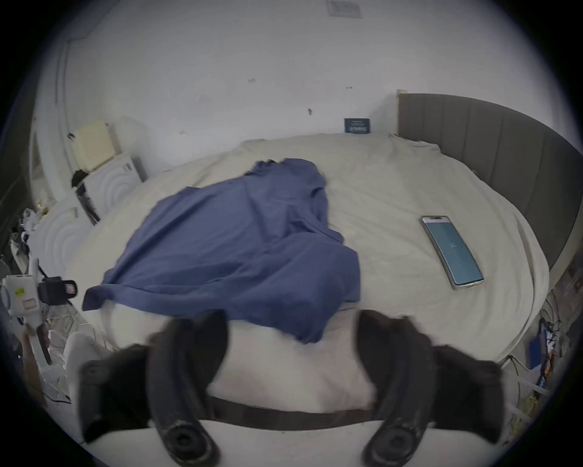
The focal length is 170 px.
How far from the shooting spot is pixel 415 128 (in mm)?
636

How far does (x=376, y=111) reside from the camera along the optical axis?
34.45 inches

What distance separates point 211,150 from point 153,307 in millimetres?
1253

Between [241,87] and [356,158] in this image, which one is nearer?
[356,158]

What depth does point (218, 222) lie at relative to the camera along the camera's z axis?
37.9 cm

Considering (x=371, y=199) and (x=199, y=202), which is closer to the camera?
(x=371, y=199)

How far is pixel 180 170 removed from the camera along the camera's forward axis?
90.4 cm

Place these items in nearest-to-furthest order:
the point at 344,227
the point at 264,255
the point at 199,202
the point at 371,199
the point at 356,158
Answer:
the point at 264,255
the point at 344,227
the point at 371,199
the point at 199,202
the point at 356,158

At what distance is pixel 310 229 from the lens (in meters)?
0.28

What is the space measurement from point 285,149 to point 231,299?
0.73 m

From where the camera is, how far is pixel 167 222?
39.4 cm

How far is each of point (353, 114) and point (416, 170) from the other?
2.563 feet

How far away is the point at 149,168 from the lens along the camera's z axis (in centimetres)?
123.0

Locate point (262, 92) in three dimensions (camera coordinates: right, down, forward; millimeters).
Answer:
(-187, -911, 861)

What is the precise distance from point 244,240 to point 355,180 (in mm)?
312

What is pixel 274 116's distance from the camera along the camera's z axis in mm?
971

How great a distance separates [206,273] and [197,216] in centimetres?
22.3

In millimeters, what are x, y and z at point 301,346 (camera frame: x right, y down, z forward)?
(12, 128, 169)

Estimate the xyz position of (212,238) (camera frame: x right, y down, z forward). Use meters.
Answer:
(-0.165, 0.011, 0.336)

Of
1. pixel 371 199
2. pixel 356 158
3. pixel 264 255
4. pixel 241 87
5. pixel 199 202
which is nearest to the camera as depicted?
pixel 264 255

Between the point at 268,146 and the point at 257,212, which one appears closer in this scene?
the point at 257,212

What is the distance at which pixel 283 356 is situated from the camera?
0.532ft

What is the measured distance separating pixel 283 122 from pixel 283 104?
5.08 inches
